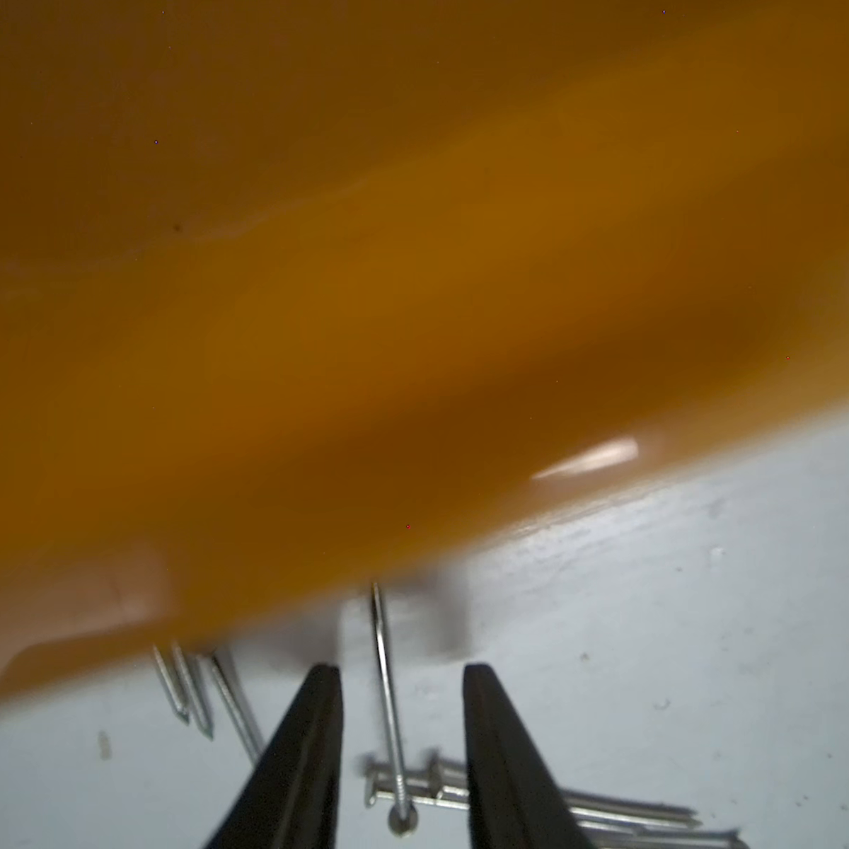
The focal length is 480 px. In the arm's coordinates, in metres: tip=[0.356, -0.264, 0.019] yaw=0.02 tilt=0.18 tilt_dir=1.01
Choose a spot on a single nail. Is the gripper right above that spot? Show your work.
Single nail: pixel (387, 706)
Going straight down, the gripper lands at: (408, 661)
Offset right in the image ≈ -0.005 m
Offset up in the image ≈ -0.011 m
Image right, in the arm's axes = (cos(yaw), sin(yaw)) = (cos(0.02), sin(0.02)) = (1.000, 0.020)
Image up, in the arm's axes = (-sin(yaw), cos(yaw)) = (-0.020, 1.000)
Move = offset right × image right + offset up × image up = -0.005 × (1.000, 0.020) + (-0.011) × (-0.020, 1.000) = (-0.005, -0.011) m
Target = tip + move = (0.356, -0.264) + (-0.005, -0.011) = (0.351, -0.275) m
Length of the move = √((-0.005)² + (-0.011)²) = 0.012 m
Lined up (within 0.02 m)? 0.012 < 0.02, so yes
